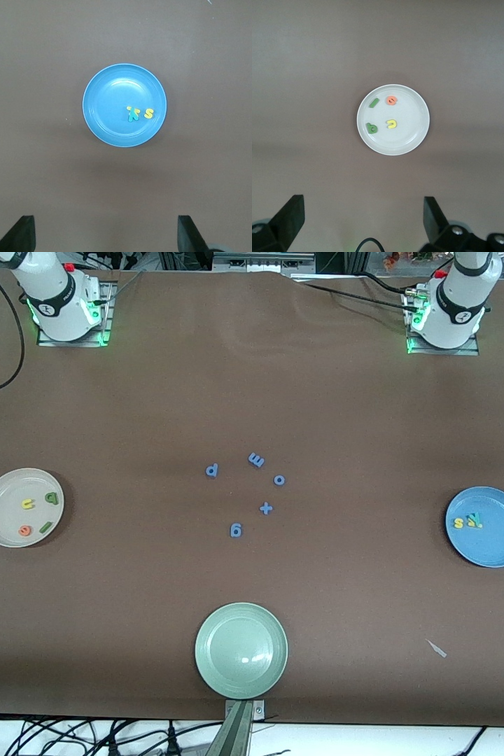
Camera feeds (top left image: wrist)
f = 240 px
Depth of point 237,181 from the viewer? [inches] Return JSON.
Answer: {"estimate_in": 24.4}
Depth of point 105,18 from the viewer? [inches] Return JSON.
Answer: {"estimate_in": 22.0}
Depth of the blue plate at 108,101 from the viewer? [inches] Return JSON.
Answer: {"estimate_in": 23.1}
